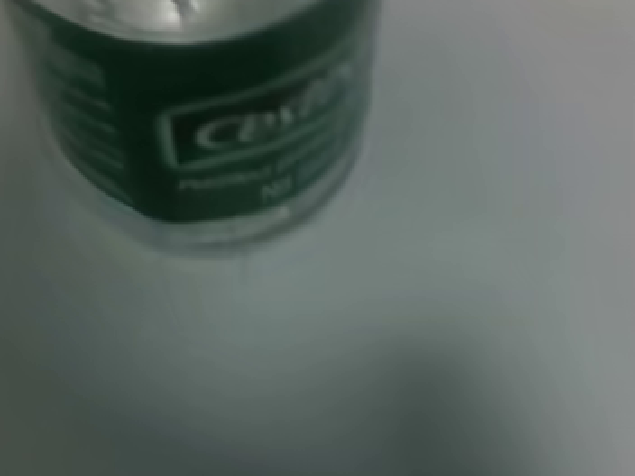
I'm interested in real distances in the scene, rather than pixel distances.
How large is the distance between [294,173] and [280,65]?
0.113 ft

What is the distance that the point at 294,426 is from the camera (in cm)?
19.0

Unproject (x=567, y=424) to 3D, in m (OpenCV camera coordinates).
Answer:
(0.044, 0.033, 0.192)

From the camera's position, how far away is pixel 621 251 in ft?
0.68

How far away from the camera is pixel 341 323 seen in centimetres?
19.9

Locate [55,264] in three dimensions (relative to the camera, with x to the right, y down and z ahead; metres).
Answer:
(-0.049, 0.005, 0.202)

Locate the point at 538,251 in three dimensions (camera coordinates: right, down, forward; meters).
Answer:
(0.041, 0.003, 0.207)

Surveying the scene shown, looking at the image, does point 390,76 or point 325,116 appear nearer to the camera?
point 325,116

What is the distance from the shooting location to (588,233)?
209mm

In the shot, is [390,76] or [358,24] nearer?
[358,24]

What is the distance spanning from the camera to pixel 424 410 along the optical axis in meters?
0.19

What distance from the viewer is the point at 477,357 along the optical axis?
197 mm

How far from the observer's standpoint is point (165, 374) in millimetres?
193

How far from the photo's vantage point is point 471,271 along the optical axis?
8.06 inches

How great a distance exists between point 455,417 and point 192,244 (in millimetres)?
56

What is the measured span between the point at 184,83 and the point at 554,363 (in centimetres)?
9.3

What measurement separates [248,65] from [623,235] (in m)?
0.10

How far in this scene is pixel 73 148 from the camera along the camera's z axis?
0.17 metres

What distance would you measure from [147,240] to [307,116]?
5.0 centimetres

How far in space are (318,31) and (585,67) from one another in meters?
0.10

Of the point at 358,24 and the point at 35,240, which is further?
the point at 35,240
